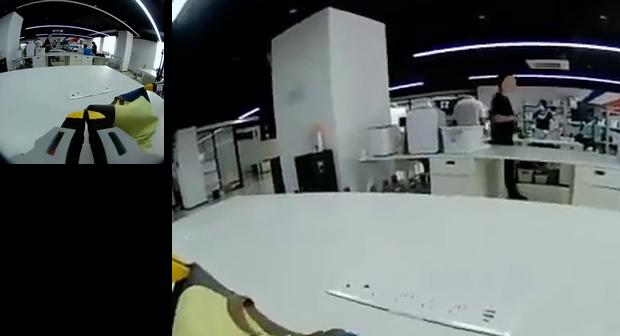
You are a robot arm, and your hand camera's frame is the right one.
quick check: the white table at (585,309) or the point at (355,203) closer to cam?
white table at (585,309)
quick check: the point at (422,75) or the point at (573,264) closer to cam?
point at (573,264)
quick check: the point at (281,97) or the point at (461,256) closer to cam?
point at (461,256)
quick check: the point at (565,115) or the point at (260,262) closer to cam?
point at (260,262)
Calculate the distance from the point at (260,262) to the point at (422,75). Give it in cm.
645.0
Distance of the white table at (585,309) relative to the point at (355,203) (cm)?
82.9
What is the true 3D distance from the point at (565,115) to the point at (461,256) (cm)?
606.1
